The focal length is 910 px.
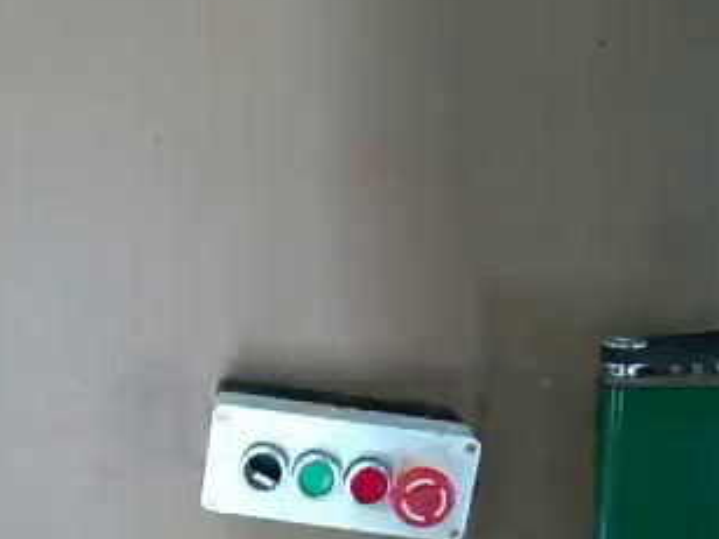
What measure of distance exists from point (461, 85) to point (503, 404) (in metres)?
0.221

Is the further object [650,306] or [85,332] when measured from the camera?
[650,306]

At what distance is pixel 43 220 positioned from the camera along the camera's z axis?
59.3 cm

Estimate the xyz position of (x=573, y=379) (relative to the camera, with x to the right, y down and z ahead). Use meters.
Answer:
(0.147, 0.077, 0.652)

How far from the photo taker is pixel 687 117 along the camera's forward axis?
63.9cm

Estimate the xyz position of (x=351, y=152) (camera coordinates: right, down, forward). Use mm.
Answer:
(-7, -77, 614)

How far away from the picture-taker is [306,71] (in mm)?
603

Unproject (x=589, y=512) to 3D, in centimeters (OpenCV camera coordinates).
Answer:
(16.3, 17.5, 66.6)

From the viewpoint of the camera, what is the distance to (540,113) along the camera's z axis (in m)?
0.626

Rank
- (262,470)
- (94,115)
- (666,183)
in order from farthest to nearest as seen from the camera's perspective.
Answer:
(666,183)
(94,115)
(262,470)

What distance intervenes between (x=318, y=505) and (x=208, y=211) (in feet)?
0.677

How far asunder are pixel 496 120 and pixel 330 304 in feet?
0.541

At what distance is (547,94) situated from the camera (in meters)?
0.625

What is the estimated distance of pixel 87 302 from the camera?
60.3 cm

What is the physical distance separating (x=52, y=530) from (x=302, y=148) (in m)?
0.323

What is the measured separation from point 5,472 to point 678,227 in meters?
0.496

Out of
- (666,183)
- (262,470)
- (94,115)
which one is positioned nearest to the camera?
(262,470)

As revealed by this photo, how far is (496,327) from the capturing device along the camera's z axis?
2.103 feet

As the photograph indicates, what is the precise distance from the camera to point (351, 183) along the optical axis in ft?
2.021

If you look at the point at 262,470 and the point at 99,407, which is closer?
the point at 262,470

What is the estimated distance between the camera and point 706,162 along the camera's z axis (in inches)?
25.38

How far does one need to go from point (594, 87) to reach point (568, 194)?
72 millimetres
